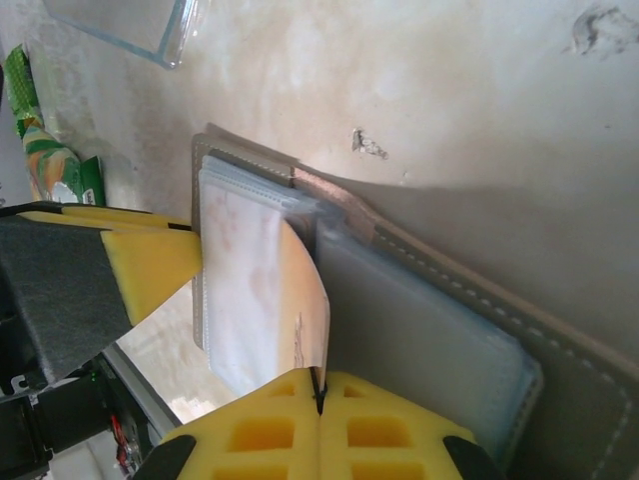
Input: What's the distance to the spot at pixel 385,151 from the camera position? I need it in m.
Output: 0.10 metres
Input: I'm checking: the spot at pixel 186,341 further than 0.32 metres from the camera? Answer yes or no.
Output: No
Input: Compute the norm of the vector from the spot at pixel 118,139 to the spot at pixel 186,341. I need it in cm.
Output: 13 centimetres
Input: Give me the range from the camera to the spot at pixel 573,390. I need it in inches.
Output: 3 inches
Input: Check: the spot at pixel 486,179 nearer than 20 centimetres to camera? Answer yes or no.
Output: Yes
